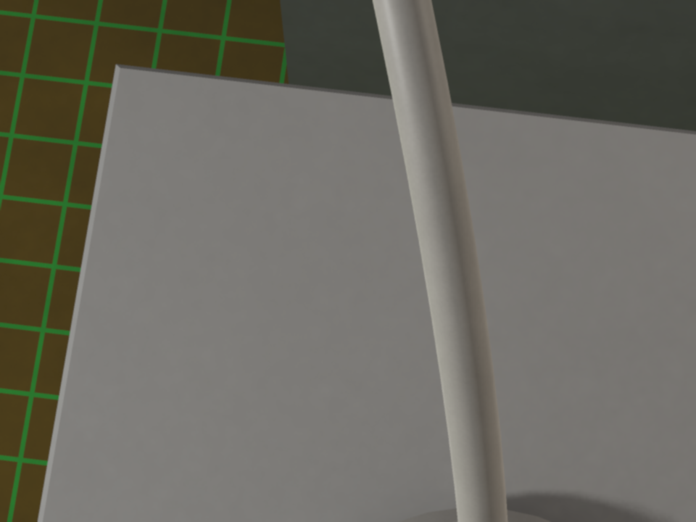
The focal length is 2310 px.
How far apart, point to point, are pixel [402, 45] and pixel [383, 392], in cm? Round it. Answer in JSON.

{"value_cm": 31}

Can you tell how much farther the camera is from pixel [534, 520] than from pixel [444, 80], in cm? Round it. Answer in JSON.

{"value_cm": 26}

Estimate the real-world distance between pixel [541, 518] and pixel [407, 521]. I need it in cm. Round it. Answer in JSON.

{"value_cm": 4}

So how far away from us is pixel [541, 518] in this picture, in cm? Round it. Answer in JSON.

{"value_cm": 72}

Need the closer of pixel [407, 521] and pixel [402, 45] to the camera. Answer in JSON.

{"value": "pixel [402, 45]"}

Please tell me the depth of pixel [446, 515] as seen from the camera. I need it in cm. Round it. Answer in JSON.

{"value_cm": 72}

